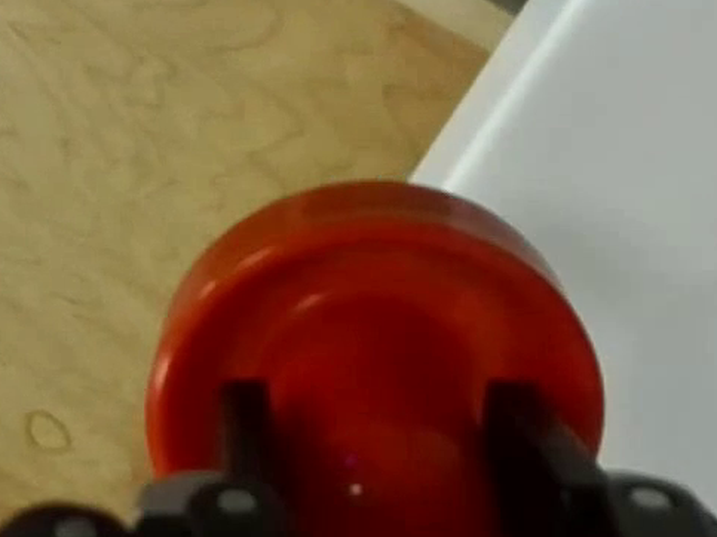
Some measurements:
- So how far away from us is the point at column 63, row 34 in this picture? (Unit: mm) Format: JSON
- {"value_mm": 407}
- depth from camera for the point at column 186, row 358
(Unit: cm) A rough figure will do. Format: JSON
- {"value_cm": 17}
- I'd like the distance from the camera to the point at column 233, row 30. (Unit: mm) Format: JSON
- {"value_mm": 405}
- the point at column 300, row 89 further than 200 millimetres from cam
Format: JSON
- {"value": true}
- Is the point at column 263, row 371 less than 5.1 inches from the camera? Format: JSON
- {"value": false}
